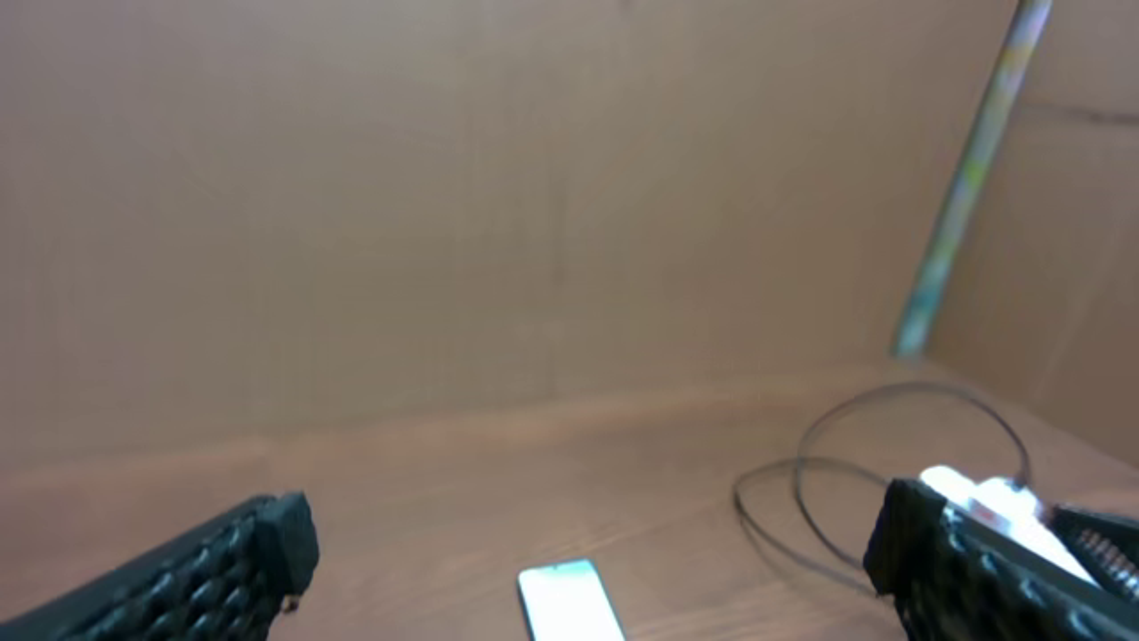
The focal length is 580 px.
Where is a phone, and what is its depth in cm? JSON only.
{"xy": [572, 615], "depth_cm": 50.3}
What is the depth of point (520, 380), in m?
0.80
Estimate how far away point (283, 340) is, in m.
0.66
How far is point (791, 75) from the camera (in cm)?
78.6
